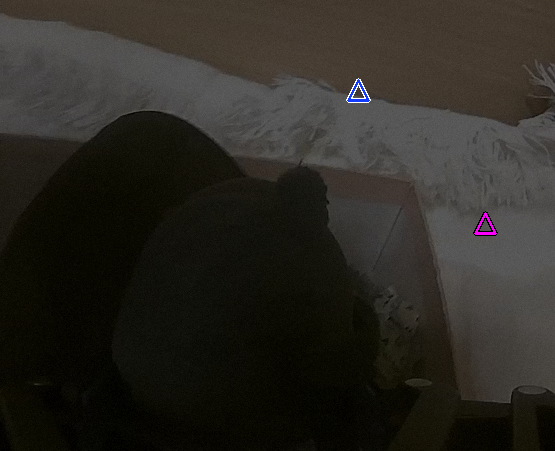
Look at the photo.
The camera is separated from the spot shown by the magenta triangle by 24.2 cm.
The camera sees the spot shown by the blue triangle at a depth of 25.5 cm.
